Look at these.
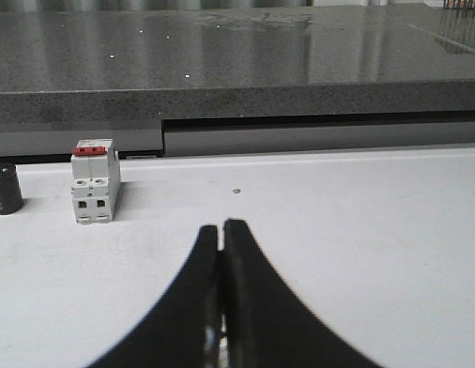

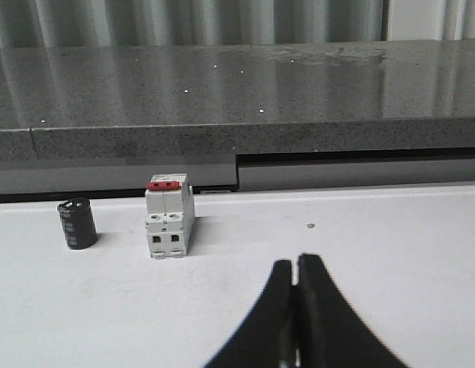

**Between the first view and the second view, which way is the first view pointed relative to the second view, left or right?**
right

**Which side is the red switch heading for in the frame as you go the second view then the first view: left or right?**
left

